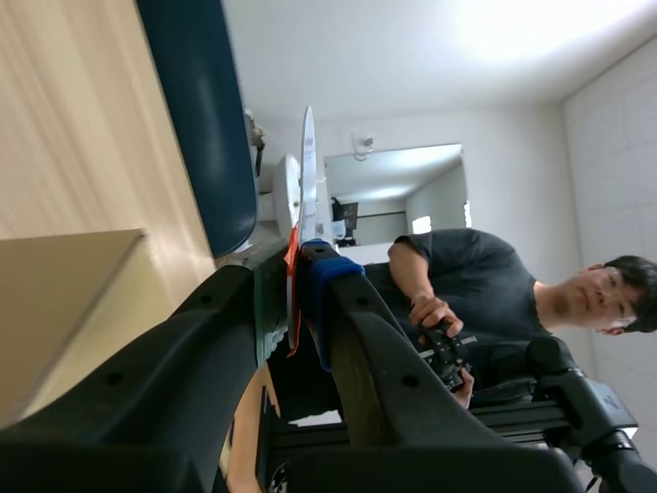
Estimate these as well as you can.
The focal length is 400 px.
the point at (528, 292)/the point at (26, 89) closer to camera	the point at (26, 89)
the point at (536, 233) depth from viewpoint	280cm
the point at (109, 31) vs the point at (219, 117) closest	the point at (109, 31)
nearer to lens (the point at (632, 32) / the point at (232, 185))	the point at (232, 185)
